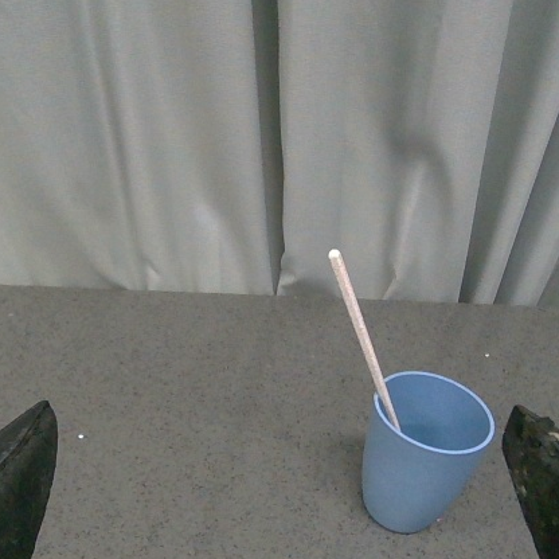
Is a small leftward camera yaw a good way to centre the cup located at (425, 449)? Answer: no
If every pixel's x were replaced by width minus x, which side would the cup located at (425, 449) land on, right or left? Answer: left
